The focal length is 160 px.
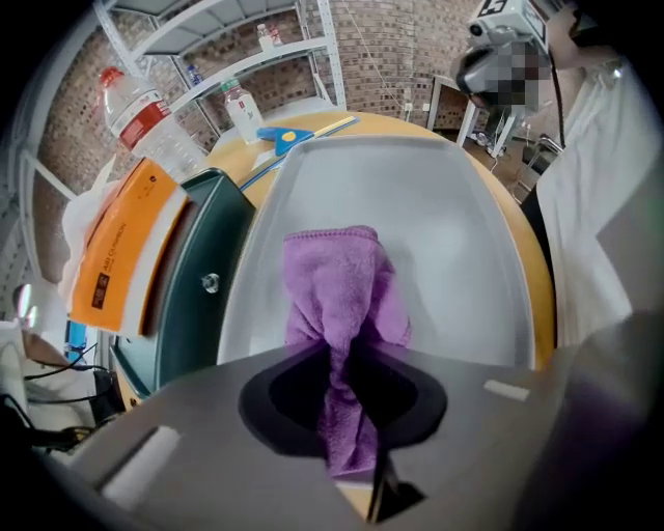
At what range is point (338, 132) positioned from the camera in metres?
0.264

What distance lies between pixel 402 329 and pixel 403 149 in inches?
9.22

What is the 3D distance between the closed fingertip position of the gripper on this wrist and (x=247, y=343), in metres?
0.083

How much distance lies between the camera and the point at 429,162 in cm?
17.2

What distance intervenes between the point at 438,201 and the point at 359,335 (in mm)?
159

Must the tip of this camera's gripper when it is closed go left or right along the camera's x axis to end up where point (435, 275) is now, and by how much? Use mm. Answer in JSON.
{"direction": "right", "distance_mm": 76}

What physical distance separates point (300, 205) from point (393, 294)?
13.6cm

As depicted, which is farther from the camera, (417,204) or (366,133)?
(366,133)

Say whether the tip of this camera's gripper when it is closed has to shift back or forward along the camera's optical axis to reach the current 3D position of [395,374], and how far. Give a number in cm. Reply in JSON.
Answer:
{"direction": "back", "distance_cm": 5.2}

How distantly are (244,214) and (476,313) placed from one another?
26.0 cm

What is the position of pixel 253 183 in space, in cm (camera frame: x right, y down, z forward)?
(-13.8, -13.9, 23.2)

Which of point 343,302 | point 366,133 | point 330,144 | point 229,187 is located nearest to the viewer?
point 343,302

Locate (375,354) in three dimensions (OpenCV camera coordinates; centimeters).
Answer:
(2.1, 4.8, 7.5)

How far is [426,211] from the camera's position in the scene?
5.65 inches

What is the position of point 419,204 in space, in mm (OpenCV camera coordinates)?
(90, -63, 148)

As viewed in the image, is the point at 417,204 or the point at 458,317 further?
the point at 417,204

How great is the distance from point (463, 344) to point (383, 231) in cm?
11.8

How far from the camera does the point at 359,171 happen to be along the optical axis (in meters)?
0.180

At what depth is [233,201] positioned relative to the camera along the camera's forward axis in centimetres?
15.6

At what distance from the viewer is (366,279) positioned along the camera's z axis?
0.321 feet

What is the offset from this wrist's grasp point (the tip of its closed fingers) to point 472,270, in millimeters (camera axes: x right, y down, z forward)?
(115, -48, 3)

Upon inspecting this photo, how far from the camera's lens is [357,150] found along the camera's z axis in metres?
0.198

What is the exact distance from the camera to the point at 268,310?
12.6 centimetres

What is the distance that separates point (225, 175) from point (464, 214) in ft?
0.865

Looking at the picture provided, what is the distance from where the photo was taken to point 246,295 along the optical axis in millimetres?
126

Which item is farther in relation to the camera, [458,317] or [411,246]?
[411,246]

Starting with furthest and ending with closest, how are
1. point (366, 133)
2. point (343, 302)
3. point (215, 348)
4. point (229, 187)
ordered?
1. point (366, 133)
2. point (229, 187)
3. point (215, 348)
4. point (343, 302)
